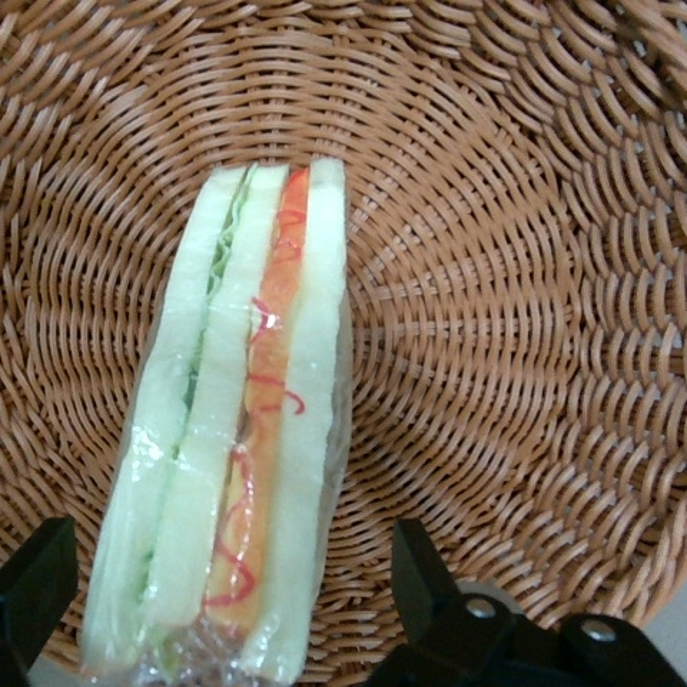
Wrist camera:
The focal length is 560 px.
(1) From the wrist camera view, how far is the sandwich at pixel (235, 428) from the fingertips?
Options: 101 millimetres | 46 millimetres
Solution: 46 millimetres
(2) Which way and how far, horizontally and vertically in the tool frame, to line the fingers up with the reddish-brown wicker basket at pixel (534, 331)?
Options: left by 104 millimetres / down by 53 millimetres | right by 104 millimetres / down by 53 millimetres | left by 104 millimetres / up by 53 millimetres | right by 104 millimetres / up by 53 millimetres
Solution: right by 104 millimetres / up by 53 millimetres
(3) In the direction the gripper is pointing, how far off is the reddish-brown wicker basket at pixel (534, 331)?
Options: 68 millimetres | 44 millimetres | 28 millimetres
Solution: 44 millimetres
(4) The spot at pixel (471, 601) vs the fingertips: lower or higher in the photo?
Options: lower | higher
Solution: lower
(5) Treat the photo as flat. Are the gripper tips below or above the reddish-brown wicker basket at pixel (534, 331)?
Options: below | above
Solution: below
